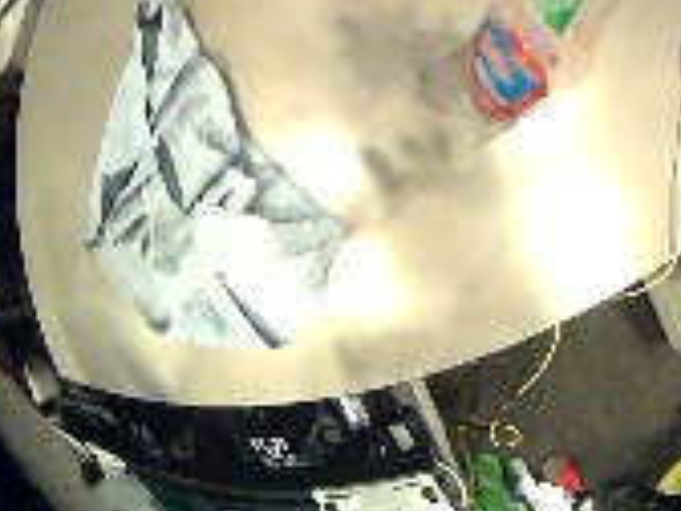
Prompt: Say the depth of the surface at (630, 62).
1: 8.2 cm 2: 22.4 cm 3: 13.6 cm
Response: 2

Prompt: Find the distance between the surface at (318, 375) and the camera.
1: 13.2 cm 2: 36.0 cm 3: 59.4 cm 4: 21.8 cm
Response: 2

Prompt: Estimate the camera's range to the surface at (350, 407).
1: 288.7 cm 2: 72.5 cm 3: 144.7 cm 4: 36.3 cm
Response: 2

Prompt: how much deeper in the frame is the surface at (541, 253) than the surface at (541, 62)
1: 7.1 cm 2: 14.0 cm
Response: 2

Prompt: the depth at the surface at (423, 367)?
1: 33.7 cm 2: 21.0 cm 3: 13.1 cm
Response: 1

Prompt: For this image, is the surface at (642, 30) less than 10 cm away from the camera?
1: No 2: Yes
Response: 1

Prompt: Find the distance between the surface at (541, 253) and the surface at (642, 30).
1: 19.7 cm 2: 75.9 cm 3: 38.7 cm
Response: 3

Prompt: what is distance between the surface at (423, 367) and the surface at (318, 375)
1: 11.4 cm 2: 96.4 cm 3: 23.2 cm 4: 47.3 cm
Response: 1

